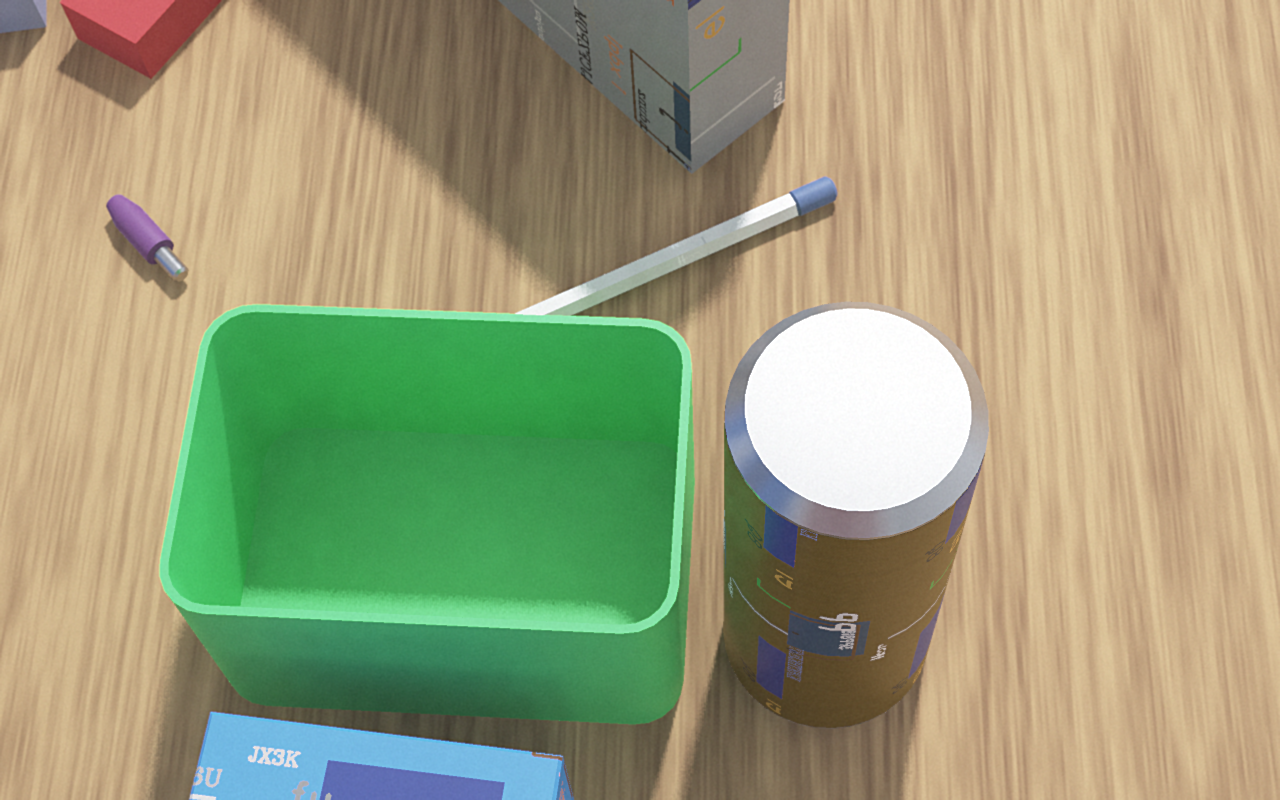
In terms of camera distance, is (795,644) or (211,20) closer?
(795,644)

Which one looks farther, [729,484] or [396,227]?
[396,227]

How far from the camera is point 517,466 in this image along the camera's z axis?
1.733 feet

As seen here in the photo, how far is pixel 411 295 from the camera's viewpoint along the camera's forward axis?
557mm

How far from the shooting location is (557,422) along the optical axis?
52.3cm

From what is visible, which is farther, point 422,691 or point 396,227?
point 396,227

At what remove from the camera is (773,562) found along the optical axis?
1.331ft

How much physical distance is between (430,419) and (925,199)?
15.9 centimetres

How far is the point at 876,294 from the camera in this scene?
21.72 inches

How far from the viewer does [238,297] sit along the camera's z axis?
0.559 metres

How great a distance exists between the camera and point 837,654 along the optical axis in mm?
440

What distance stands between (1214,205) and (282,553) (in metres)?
0.282

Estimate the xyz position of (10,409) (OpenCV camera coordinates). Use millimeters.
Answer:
(-177, 3, 545)

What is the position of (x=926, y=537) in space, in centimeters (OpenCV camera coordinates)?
(5.7, 2.7, 38.8)

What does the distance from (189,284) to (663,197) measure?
5.51 inches

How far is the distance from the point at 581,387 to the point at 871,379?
0.424 ft

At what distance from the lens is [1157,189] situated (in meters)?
0.564
